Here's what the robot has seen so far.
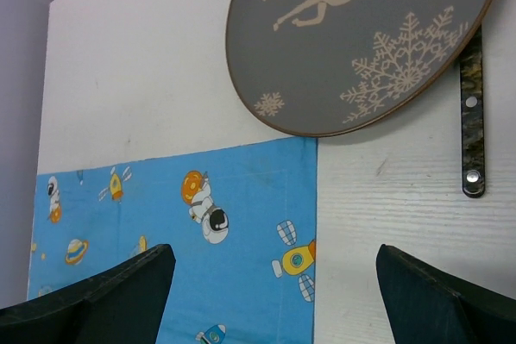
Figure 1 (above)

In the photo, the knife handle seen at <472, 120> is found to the right of the gripper.
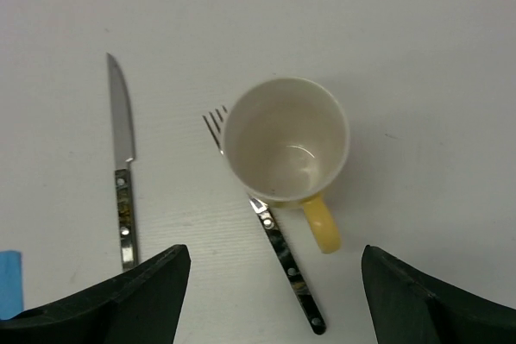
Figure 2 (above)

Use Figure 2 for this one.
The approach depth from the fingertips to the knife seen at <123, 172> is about 0.147m.
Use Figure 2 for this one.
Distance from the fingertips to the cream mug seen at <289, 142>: 0.170m.
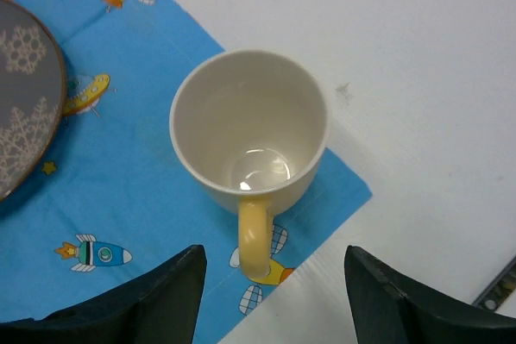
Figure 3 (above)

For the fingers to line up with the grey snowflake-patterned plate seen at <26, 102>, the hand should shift 0.199m to the left.
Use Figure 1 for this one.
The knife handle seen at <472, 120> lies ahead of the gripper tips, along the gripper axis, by 0.091m.
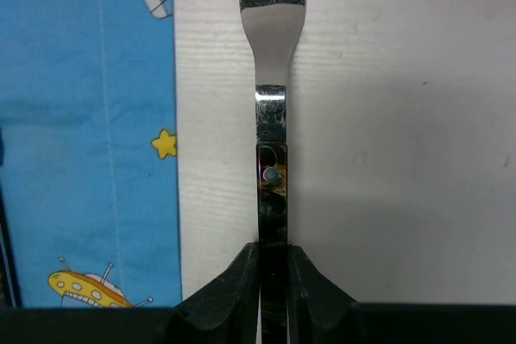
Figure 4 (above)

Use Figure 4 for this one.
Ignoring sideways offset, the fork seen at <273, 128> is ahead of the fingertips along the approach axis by 0.024m.
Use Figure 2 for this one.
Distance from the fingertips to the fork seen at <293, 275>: 0.148m.
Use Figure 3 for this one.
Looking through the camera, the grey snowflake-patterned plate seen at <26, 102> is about 0.270m away.
